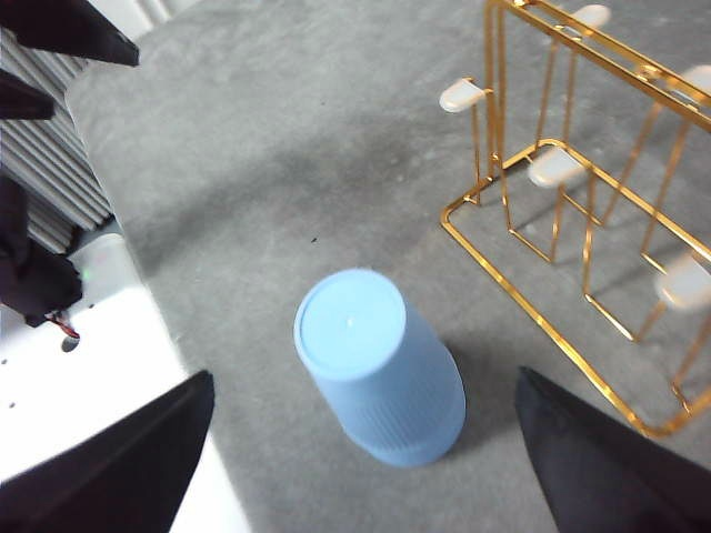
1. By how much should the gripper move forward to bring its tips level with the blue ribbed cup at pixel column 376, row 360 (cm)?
9.5
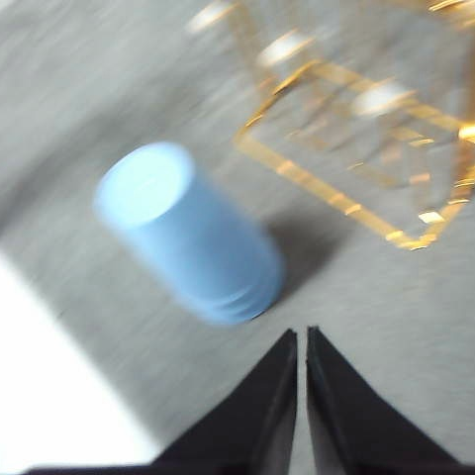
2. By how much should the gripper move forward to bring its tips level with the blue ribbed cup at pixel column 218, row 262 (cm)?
17.1
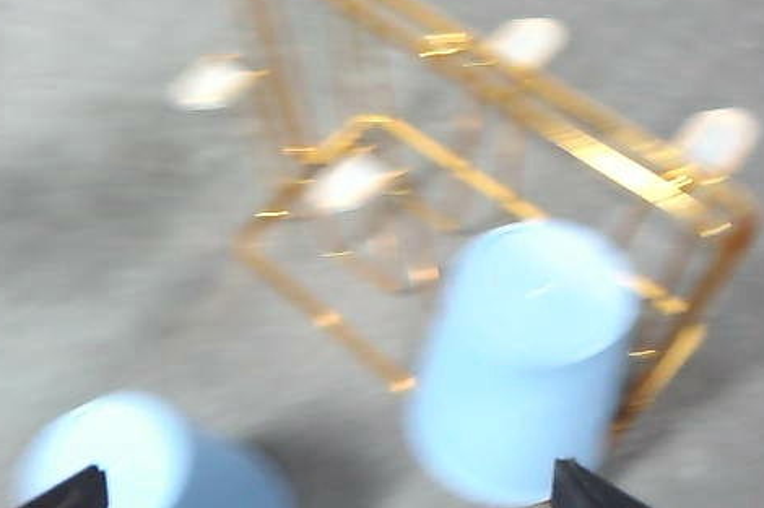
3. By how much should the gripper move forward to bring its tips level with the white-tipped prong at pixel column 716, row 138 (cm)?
15.1
